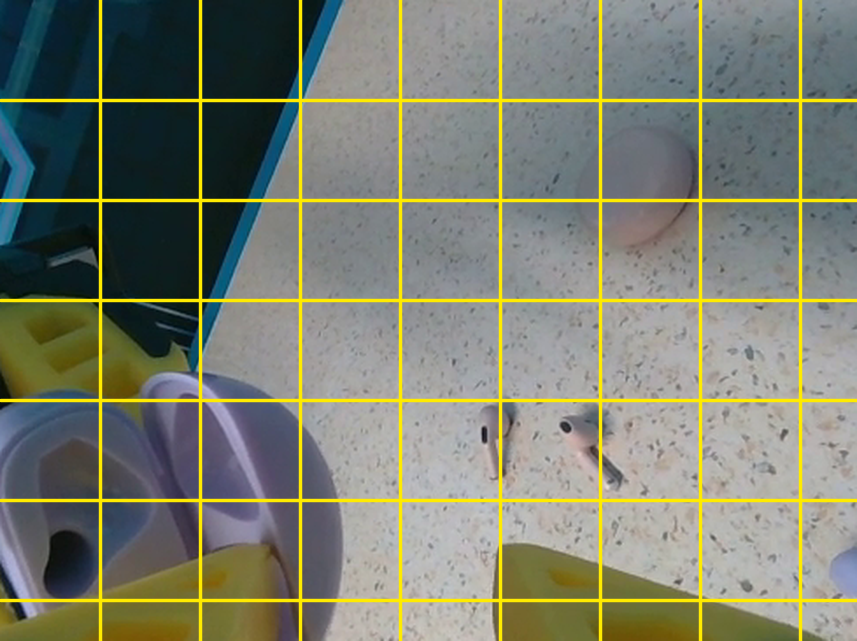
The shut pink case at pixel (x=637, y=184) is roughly 4.7 cm across.
